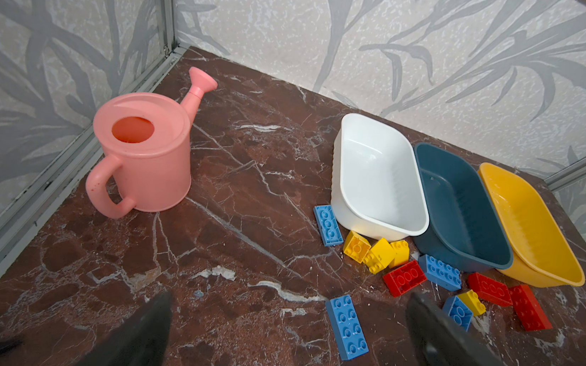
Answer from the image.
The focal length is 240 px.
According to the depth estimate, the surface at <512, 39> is 51.9 cm from the camera.
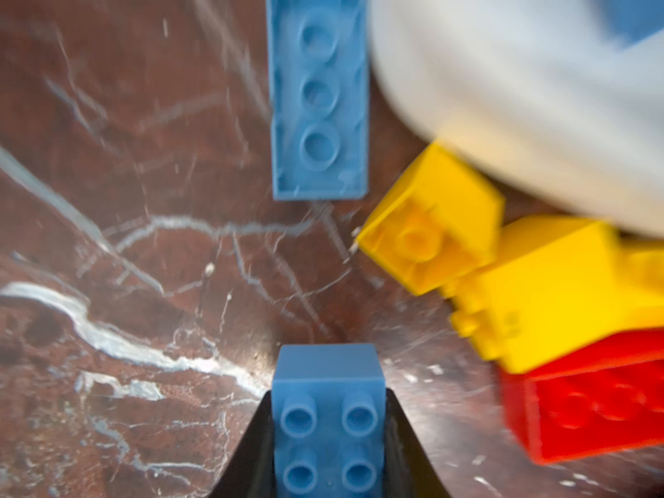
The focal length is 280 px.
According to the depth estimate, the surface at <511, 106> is 8.4 cm from the camera.
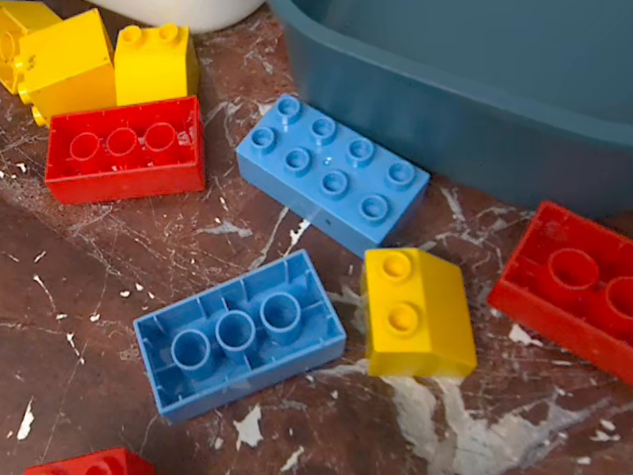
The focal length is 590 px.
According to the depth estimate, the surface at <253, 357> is 20.6 cm from the camera.
